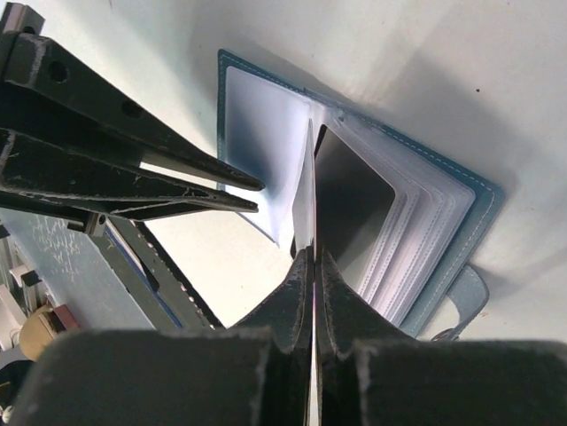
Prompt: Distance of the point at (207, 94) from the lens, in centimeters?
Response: 24.0 centimeters.

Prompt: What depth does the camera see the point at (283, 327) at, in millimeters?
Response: 76 millimeters.

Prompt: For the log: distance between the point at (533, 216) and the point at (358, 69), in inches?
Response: 3.7 inches.

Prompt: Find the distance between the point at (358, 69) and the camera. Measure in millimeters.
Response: 164 millimeters.

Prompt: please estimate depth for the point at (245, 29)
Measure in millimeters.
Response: 199 millimeters.

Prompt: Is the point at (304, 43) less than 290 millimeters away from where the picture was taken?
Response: Yes.

